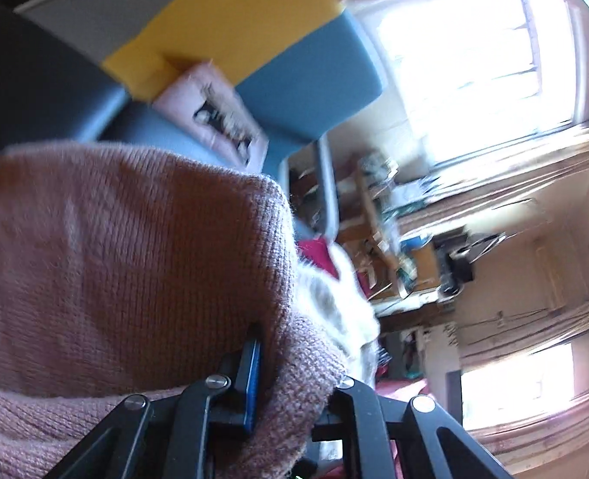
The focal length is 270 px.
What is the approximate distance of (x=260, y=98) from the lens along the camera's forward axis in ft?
2.750

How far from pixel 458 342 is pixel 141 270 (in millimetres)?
3286

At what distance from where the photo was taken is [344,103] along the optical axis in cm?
91.4

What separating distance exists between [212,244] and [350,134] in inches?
54.76

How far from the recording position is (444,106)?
123.4 centimetres

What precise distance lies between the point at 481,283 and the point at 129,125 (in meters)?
3.310

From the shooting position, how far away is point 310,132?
988 mm

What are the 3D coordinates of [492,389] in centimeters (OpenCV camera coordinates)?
(235.6, 167.2, 212.7)

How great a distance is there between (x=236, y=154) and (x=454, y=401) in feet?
10.402

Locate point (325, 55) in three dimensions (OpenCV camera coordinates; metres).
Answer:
(0.112, -0.623, 0.751)

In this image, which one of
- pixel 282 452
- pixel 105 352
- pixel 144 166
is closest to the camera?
pixel 282 452

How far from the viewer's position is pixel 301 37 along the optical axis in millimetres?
686

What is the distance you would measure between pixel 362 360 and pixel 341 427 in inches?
20.80

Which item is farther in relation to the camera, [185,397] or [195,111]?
[195,111]

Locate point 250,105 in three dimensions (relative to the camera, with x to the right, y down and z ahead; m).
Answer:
(-0.149, -0.471, 0.850)

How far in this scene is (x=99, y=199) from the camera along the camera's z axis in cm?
12.5

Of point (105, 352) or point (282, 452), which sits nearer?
point (282, 452)

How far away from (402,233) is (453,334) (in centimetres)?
168.3

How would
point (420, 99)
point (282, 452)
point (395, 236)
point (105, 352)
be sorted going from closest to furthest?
point (282, 452) < point (105, 352) < point (420, 99) < point (395, 236)

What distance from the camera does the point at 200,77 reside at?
66.1 centimetres

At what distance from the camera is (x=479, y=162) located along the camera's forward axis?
1.434 metres

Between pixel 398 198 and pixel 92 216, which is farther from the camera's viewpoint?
pixel 398 198

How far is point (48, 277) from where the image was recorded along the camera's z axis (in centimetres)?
9.3
